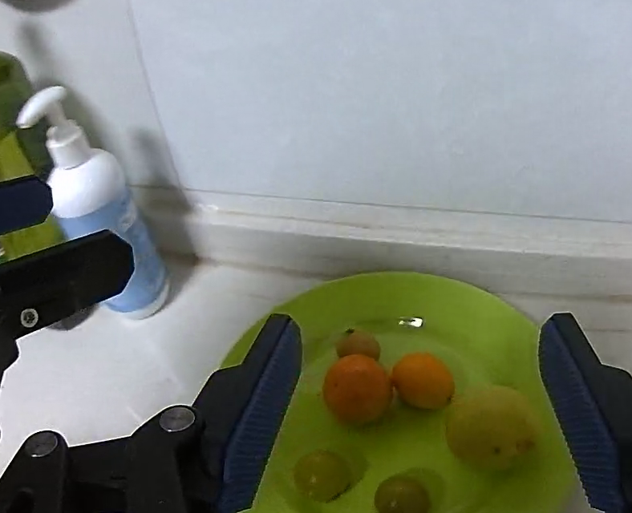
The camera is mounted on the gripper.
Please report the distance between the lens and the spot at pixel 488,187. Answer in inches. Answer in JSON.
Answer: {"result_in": 11.9}
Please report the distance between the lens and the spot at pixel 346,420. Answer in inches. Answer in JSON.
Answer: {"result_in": 10.9}
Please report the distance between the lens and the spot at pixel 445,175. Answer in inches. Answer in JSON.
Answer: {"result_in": 12.1}
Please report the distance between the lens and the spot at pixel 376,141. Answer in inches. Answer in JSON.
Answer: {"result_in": 12.0}
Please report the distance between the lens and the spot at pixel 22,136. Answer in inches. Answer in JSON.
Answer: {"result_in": 11.9}
